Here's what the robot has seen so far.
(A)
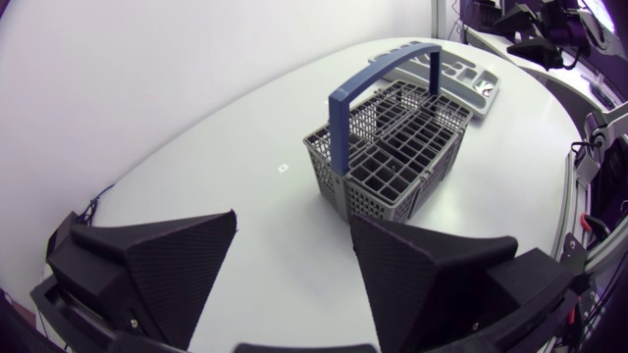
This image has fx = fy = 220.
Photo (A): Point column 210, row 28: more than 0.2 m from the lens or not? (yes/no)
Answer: Yes
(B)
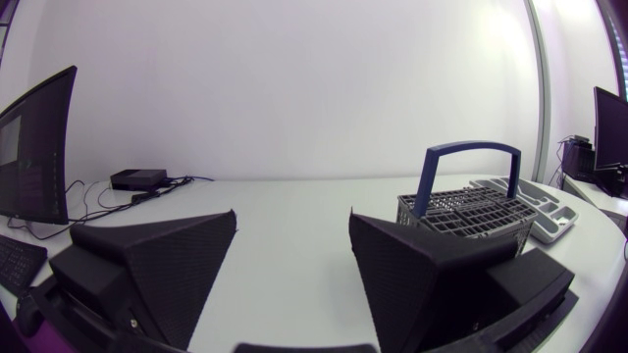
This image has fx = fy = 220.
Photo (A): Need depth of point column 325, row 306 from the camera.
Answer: Maybe 0.242 m.
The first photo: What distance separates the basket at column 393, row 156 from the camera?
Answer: It's 0.252 m away.
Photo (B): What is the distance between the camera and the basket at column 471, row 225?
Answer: Its depth is about 0.212 m.
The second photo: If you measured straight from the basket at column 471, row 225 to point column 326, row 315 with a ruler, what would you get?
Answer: Looks like 0.219 m.
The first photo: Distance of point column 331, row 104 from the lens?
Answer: 0.190 m or so.
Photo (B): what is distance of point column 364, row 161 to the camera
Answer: Somewhere near 0.809 m.
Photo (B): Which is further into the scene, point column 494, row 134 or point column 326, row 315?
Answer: Point column 494, row 134 is more distant.
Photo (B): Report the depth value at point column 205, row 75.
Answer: 0.718 m or so.
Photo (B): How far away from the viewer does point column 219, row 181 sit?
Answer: Roughly 0.789 m from the viewpoint.
